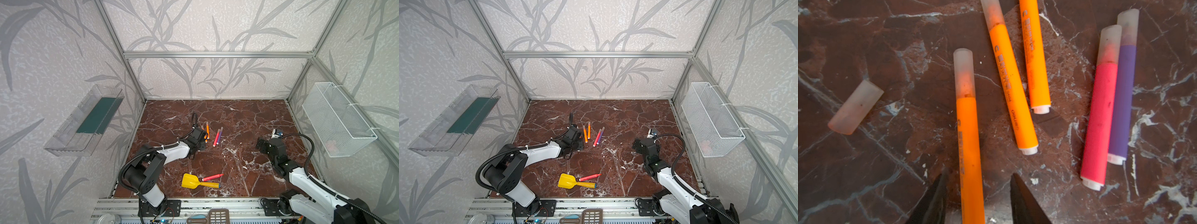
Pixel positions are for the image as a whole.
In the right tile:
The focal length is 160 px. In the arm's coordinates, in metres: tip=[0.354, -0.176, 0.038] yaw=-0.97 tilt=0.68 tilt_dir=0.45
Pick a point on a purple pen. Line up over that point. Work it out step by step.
Purple pen: pixel (1123, 99)
Where the gripper would land: (974, 176)
Offset right in the image ≈ 0.125 m
Offset up in the image ≈ 0.052 m
Image right, in the arm's axes = (cos(yaw), sin(yaw)) = (cos(-0.97), sin(-0.97)) = (0.565, -0.825)
Image up, in the arm's axes = (-sin(yaw), cos(yaw)) = (0.825, 0.565)
Move = offset right × image right + offset up × image up = 0.125 × (0.565, -0.825) + 0.052 × (0.825, 0.565) = (0.114, -0.074) m
Target = tip + move = (0.354, -0.176) + (0.114, -0.074) = (0.468, -0.250) m
Distance to move = √(0.114² + (-0.074)²) = 0.136 m
Lined up to begin with (within 0.02 m)? 0.136 ≥ 0.02, so no
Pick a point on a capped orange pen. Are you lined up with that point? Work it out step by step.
Capped orange pen: pixel (968, 148)
Where the gripper would land: (974, 176)
Offset right in the image ≈ -0.005 m
Offset up in the image ≈ 0.018 m
Image right, in the arm's axes = (cos(yaw), sin(yaw)) = (cos(-0.97), sin(-0.97)) = (0.565, -0.825)
Image up, in the arm's axes = (-sin(yaw), cos(yaw)) = (0.825, 0.565)
Move = offset right × image right + offset up × image up = -0.005 × (0.565, -0.825) + 0.018 × (0.825, 0.565) = (0.012, 0.014) m
Target = tip + move = (0.354, -0.176) + (0.012, 0.014) = (0.366, -0.162) m
Distance to move = √(0.012² + 0.014²) = 0.018 m
Lined up (within 0.02 m)? 0.018 < 0.02, so yes
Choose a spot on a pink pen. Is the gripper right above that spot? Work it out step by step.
Pink pen: pixel (1100, 118)
Where the gripper would land: (974, 176)
Offset right in the image ≈ 0.103 m
Offset up in the image ≈ 0.037 m
Image right, in the arm's axes = (cos(yaw), sin(yaw)) = (cos(-0.97), sin(-0.97)) = (0.565, -0.825)
Image up, in the arm's axes = (-sin(yaw), cos(yaw)) = (0.825, 0.565)
Move = offset right × image right + offset up × image up = 0.103 × (0.565, -0.825) + 0.037 × (0.825, 0.565) = (0.089, -0.064) m
Target = tip + move = (0.354, -0.176) + (0.089, -0.064) = (0.443, -0.240) m
Distance to move = √(0.089² + (-0.064)²) = 0.110 m
Lined up (within 0.02 m)? 0.110 ≥ 0.02, so no
